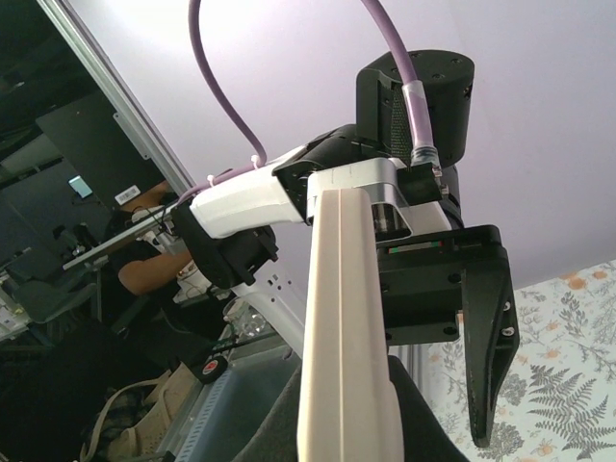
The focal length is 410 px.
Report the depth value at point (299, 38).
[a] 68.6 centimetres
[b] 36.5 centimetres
a
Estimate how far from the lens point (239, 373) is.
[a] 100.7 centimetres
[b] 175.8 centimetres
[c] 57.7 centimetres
a
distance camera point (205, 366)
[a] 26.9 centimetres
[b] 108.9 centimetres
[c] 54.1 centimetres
b
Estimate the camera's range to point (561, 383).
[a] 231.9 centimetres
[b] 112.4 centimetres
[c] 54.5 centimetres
c
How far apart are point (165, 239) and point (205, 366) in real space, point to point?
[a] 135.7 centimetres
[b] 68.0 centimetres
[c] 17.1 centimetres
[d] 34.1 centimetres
d
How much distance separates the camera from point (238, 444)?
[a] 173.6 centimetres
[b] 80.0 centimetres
b
